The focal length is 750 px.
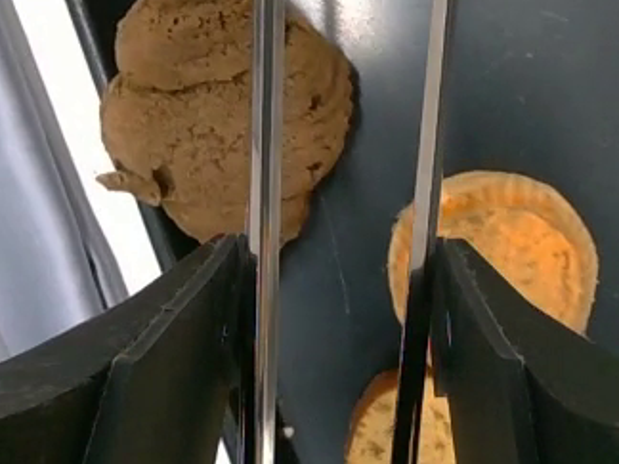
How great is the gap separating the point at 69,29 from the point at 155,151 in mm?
80

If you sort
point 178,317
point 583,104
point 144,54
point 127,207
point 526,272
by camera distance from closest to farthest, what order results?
1. point 178,317
2. point 144,54
3. point 526,272
4. point 583,104
5. point 127,207

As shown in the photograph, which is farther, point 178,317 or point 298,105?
point 298,105

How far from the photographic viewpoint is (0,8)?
0.247 metres

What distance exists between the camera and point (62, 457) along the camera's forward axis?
7.0 centimetres

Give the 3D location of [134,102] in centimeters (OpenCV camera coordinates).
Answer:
(-4.6, -3.4, 19.9)

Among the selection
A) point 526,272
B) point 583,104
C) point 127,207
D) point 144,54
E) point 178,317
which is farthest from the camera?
point 127,207

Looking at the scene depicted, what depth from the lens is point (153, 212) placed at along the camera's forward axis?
0.788ft

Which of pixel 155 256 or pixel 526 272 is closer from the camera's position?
pixel 526 272

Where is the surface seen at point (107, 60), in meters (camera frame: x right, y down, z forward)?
(-0.062, -0.054, 0.234)

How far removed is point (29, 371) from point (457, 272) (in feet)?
0.217

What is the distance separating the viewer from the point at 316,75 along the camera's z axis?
0.202 m

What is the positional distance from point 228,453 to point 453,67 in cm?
15.7

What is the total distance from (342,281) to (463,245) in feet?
0.416

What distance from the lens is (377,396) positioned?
25.0 cm

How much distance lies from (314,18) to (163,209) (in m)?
0.079

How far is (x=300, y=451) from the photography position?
27.8 centimetres

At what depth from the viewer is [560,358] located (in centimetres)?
8.6

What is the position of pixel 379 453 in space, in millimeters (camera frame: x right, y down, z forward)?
(23, 71, 250)

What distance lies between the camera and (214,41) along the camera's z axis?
0.612ft

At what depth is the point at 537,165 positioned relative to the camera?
24.7cm

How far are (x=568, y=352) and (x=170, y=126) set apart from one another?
0.450ft

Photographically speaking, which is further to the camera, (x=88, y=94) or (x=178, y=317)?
(x=88, y=94)
